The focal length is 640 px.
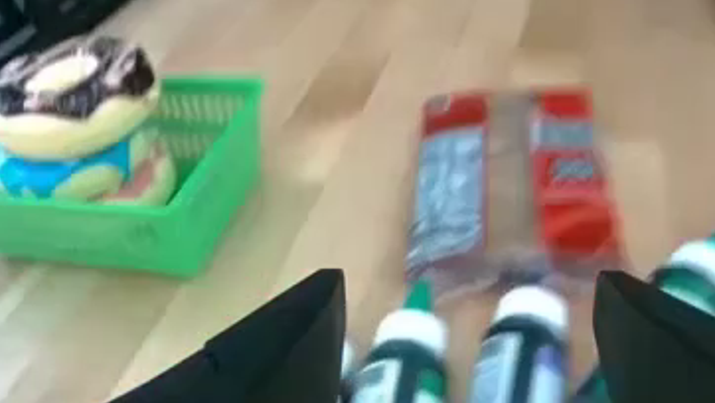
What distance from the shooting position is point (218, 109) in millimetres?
375

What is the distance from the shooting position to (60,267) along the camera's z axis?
0.353 metres

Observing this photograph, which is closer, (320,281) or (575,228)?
(320,281)

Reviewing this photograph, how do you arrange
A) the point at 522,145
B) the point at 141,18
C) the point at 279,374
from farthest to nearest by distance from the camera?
the point at 141,18, the point at 522,145, the point at 279,374

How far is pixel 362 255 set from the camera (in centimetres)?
32.5

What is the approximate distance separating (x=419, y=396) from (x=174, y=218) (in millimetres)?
138

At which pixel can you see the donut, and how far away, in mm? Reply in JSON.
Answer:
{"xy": [72, 103], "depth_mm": 306}

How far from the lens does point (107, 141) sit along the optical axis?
31.4cm

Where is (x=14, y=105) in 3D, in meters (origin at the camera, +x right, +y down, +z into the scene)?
(-0.159, -0.045, 0.310)

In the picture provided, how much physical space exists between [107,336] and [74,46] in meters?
0.153

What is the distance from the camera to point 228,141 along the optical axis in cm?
33.1

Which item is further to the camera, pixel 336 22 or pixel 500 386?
pixel 336 22

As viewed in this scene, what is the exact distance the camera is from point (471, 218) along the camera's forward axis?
30.6 centimetres

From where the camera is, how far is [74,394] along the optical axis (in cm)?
28.8

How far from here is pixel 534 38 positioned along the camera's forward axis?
468mm

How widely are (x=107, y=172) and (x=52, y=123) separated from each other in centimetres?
3.8

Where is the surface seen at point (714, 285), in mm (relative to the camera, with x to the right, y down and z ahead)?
(140, 33, 240)

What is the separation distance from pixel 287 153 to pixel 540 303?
0.205 metres
